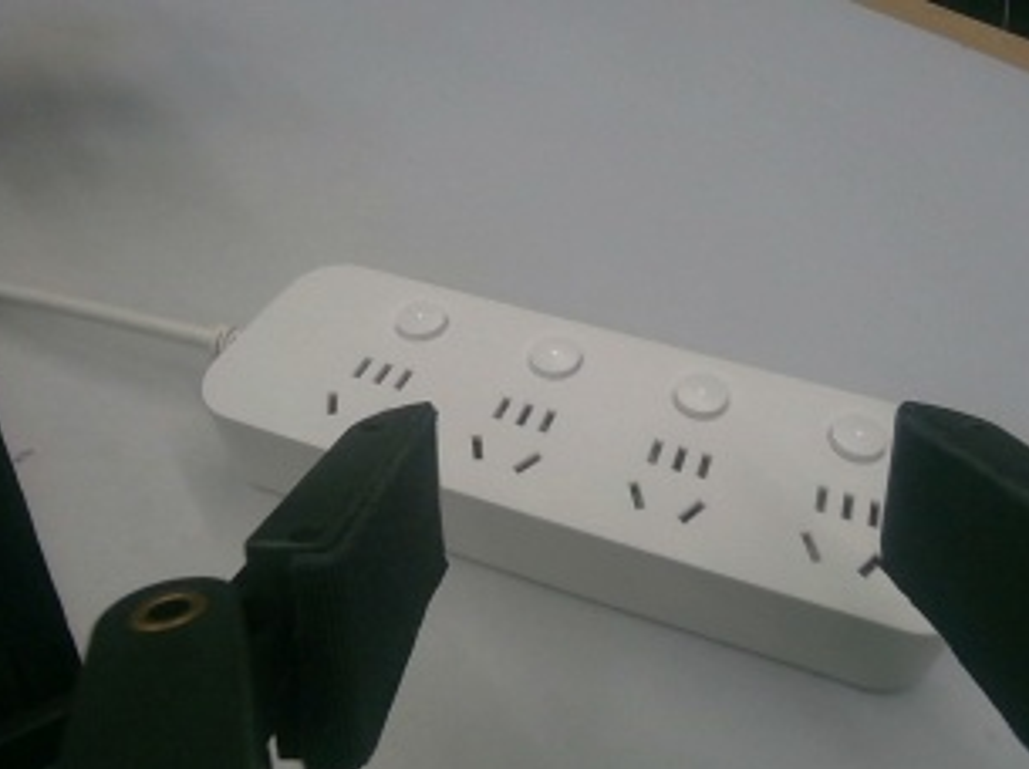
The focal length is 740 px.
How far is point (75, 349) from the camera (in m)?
0.248
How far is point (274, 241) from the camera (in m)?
0.293
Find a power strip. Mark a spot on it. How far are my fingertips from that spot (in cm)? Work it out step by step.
Where the fingertips would meet: pixel (640, 446), depth ≈ 11.2 cm
Power strip: pixel (666, 477), depth ≈ 18.1 cm
Ahead = object depth - fingertip depth = 18.1 - 11.2 = 6.9 cm
Right of the fingertips ≈ 1.2 cm
Down from the fingertips ≈ 1.2 cm
Total distance = √(ahead² + right² + down²) = √(6.9² + 1.2² + 1.2²) = 7.1 cm
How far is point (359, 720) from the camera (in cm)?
7.1
